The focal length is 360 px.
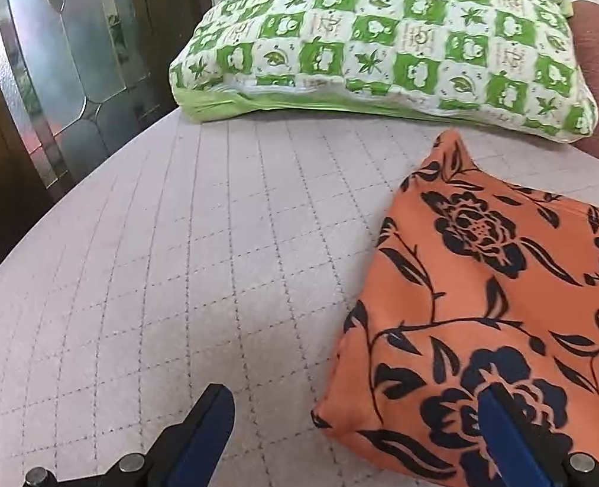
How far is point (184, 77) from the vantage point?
38.4 cm

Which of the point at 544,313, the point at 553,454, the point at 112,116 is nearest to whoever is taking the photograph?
the point at 553,454

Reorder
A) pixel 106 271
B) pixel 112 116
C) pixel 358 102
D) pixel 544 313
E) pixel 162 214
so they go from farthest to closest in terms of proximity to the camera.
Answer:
1. pixel 112 116
2. pixel 358 102
3. pixel 162 214
4. pixel 106 271
5. pixel 544 313

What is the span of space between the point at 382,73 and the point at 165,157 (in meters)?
0.253

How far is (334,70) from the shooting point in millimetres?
338

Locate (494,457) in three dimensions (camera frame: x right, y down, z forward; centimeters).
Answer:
(5.4, 6.0, 7.9)

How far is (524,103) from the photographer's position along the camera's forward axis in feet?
0.988

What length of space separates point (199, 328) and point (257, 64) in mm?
276

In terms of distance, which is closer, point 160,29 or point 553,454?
point 553,454

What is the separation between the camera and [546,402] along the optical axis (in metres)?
0.124

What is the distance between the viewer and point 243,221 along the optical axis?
292mm

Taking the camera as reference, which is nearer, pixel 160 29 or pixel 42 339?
pixel 42 339

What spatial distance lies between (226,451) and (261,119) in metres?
0.369

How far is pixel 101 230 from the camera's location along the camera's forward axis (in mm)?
315

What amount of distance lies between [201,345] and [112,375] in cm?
6.5

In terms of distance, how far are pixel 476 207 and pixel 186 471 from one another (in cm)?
22.9

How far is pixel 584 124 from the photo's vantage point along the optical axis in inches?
11.30

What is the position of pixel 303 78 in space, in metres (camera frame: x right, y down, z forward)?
(-0.001, -0.172, 0.351)

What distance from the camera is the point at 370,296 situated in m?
0.172

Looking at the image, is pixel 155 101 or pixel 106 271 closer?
pixel 106 271

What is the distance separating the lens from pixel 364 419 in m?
0.141

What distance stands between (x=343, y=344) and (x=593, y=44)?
53.5 centimetres

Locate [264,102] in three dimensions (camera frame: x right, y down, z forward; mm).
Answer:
(-43, -159, 389)
